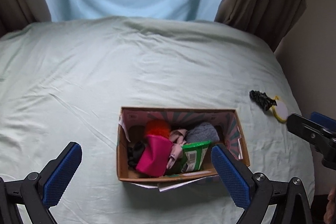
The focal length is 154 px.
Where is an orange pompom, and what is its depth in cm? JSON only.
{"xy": [157, 127], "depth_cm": 38.5}
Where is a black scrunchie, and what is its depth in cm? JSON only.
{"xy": [260, 99], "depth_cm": 48.8}
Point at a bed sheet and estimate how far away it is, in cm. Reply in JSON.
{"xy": [72, 87], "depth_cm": 48.7}
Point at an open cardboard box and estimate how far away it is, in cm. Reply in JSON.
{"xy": [122, 155], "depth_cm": 32.6}
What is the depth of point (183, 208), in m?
0.322
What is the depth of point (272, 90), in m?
0.575
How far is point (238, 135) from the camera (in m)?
0.337
